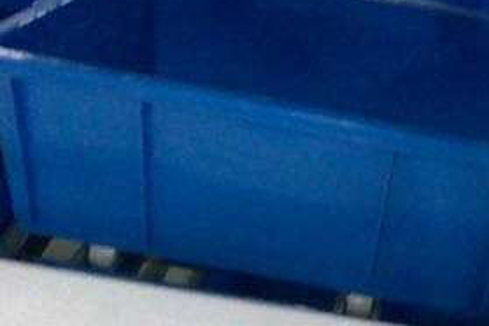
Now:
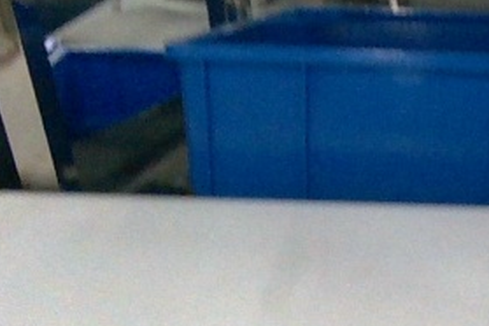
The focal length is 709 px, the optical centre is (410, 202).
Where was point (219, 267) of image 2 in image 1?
out of view
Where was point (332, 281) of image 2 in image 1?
out of view
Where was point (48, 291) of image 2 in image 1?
out of view
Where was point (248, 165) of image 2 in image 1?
[72, 201]
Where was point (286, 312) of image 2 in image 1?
out of view
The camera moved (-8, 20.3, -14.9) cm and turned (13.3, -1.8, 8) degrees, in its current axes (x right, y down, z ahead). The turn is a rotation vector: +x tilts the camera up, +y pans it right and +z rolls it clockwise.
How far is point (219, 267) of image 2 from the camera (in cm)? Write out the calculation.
In image 1: out of view, so can't triangulate
Depth ≈ 56.0 cm
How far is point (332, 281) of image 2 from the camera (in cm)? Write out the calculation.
In image 1: out of view, so can't triangulate
Depth ≈ 54.5 cm
